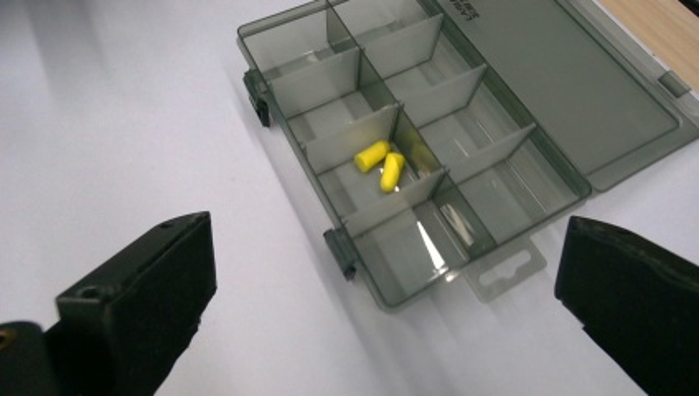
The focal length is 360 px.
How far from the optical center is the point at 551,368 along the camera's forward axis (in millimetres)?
197

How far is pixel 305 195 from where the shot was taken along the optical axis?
232mm

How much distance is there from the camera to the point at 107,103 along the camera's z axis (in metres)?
0.26

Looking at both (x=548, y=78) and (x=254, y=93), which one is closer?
(x=254, y=93)

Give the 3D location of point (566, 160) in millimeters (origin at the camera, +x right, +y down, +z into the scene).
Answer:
(123, -21, 201)

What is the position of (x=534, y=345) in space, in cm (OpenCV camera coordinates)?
(10.5, 8.4, 20.1)

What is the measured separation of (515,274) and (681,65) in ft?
0.79

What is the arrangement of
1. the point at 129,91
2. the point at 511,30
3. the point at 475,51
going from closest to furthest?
1. the point at 475,51
2. the point at 129,91
3. the point at 511,30

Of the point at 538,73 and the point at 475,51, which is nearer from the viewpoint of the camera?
the point at 475,51

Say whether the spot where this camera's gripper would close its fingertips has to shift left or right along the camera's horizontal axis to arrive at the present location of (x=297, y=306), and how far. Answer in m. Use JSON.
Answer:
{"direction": "left", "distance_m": 0.039}

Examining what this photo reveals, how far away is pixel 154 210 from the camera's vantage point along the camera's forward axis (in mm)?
227

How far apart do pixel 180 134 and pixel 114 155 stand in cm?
4.5

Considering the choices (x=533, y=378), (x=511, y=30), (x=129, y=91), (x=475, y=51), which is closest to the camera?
(x=533, y=378)

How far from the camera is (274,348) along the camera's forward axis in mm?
199

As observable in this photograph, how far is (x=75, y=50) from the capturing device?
27.3 centimetres

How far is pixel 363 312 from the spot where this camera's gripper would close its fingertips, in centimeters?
11.1

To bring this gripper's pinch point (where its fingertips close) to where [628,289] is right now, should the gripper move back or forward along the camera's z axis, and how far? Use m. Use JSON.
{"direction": "back", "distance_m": 0.044}

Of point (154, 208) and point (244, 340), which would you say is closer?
point (244, 340)

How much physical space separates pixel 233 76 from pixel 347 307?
0.608 feet

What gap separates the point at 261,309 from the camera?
0.21m

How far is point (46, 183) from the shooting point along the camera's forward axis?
233 mm

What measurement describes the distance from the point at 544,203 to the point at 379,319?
0.13 meters

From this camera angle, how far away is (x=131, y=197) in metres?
0.23

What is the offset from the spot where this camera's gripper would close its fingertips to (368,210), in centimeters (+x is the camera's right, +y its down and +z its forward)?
(0.1, 0.0, 7.4)

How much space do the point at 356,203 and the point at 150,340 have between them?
17.2 centimetres

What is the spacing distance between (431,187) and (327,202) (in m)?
0.06

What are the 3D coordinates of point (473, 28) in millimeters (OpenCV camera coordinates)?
(100, -134, 284)
